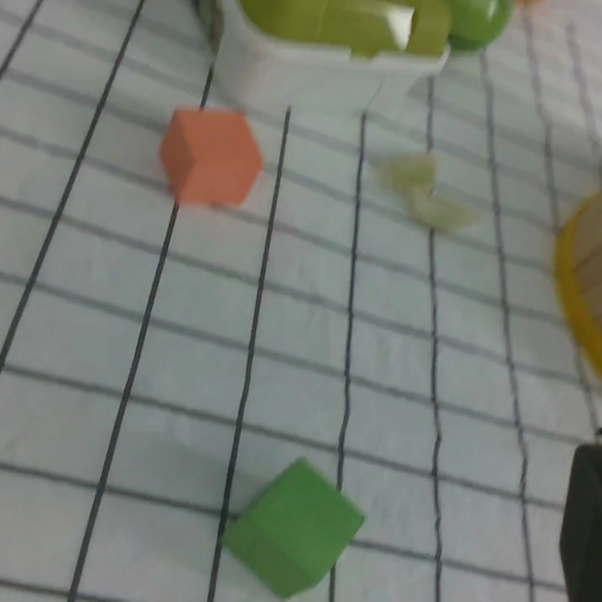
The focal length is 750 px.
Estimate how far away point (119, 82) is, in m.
0.413
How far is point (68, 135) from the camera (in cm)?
37.7
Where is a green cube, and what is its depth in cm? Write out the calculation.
Pixel: (294, 529)
Edges: (259, 497), (332, 565)
Apparent size = sqrt((332 - 259)**2 + (565 - 497)**2) = 100 px
Physical size ~ 3.6 cm
Depth = focal length * physical size / apparent size = 750 * 3.6 / 100 = 27.0 cm
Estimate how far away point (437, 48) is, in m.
0.430
